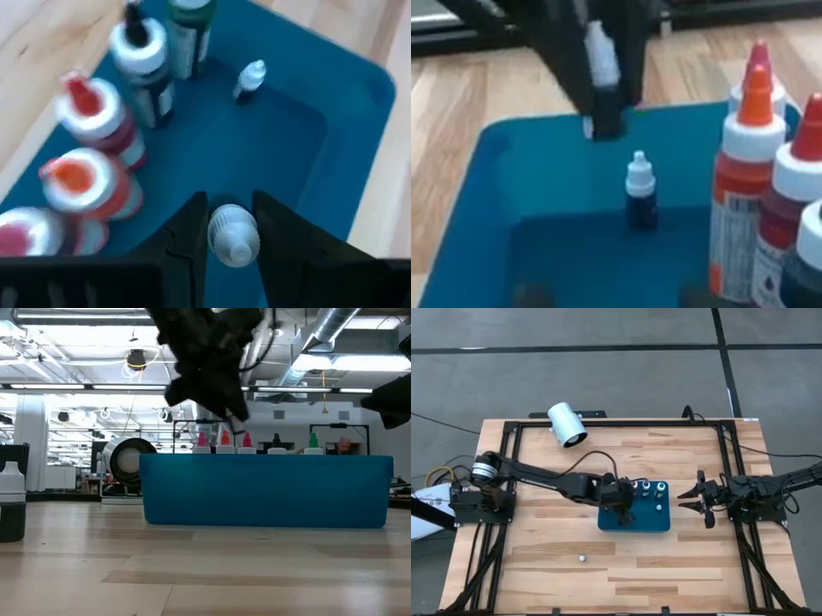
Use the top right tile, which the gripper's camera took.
Could you estimate how far the point at (588, 301) is from the camera in centimetres?

Measured from the camera, the point at (588, 301) is 33.3 centimeters away.

Could you estimate how far the bottle seen at (602, 58) is from the camera in centimetres?

Measured from the camera, the bottle seen at (602, 58) is 26.4 centimeters away.

Could you estimate how far the point at (638, 280) is from the camera in centimetres?

Measured from the camera, the point at (638, 280) is 34.6 centimeters away.

